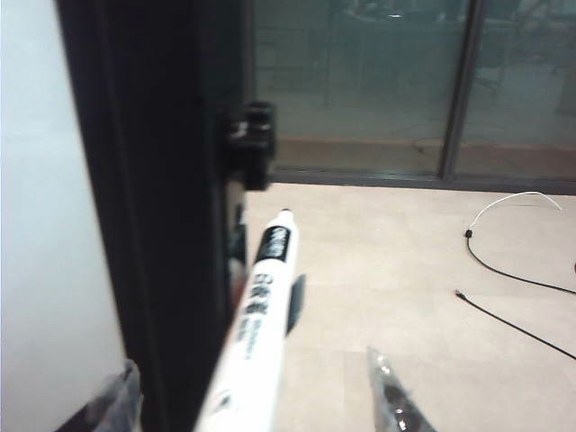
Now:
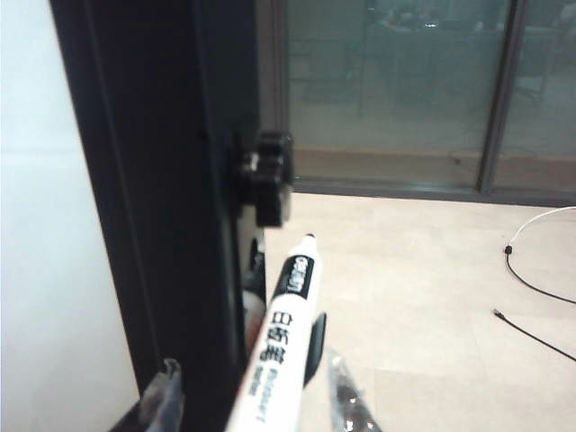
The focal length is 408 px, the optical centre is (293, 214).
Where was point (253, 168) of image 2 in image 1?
[241, 135]
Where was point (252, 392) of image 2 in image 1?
[239, 339]
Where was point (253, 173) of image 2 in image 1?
[241, 139]
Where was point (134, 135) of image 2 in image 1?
[133, 102]
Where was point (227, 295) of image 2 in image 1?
[217, 253]
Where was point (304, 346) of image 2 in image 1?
[285, 301]
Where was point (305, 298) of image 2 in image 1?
[284, 261]
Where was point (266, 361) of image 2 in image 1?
[251, 313]
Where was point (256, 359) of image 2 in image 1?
[240, 313]
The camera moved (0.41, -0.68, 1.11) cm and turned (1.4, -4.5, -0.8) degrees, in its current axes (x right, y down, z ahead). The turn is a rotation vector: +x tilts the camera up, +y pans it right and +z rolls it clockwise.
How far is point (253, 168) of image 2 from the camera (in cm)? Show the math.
Same point in image 1: (241, 135)
Lens distortion: small
With the camera's turn undone = (241, 135) rotated by (-1.4, 4.5, 0.8) degrees = (274, 145)
Shift in y = 145 - 168 = -23 px
Pixels from centre = 145 - 214 = -69 px
Depth = (focal length × move down - pixels from centre × move ahead) / shift = (408 × (-0.68) - (-69) × 1.11) / (-23) = (-277.44 - (-76.59)) / (-23) = -200.85 / (-23) = 8.7 cm
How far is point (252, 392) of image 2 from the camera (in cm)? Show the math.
Same point in image 1: (239, 339)
Lens distortion: small
With the camera's turn undone = (239, 339) rotated by (-1.4, 4.5, 0.8) degrees = (269, 348)
Shift in y = 348 - 392 = -44 px
Pixels from centre = 348 - 214 = 134 px
Depth = (focal length × move down - pixels from centre × move ahead) / shift = (408 × (-0.68) - 134 × 1.11) / (-44) = (-277.44 - 148.74) / (-44) = -426.18 / (-44) = 9.7 cm
